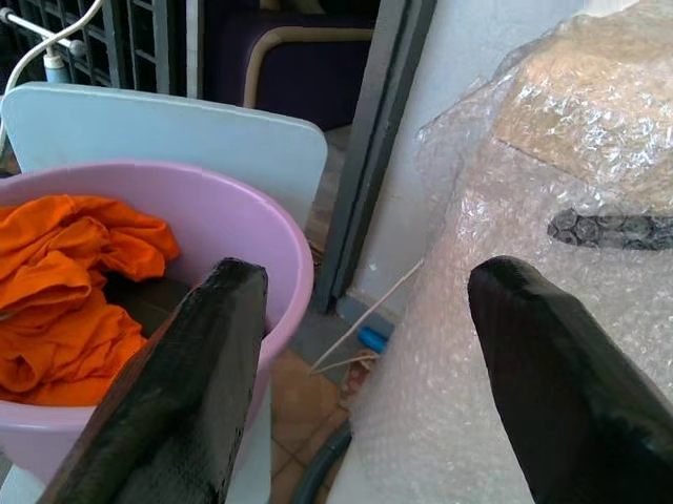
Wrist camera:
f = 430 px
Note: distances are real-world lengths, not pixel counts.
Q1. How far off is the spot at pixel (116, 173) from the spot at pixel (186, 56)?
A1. roughly 96.3 centimeters

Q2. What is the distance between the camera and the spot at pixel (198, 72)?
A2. roughly 131.3 centimeters

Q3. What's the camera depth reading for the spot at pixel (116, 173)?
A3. roughly 47.0 centimeters

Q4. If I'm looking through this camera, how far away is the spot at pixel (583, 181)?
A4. roughly 18.9 centimeters

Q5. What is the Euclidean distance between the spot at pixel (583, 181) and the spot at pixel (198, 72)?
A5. roughly 134.2 centimeters

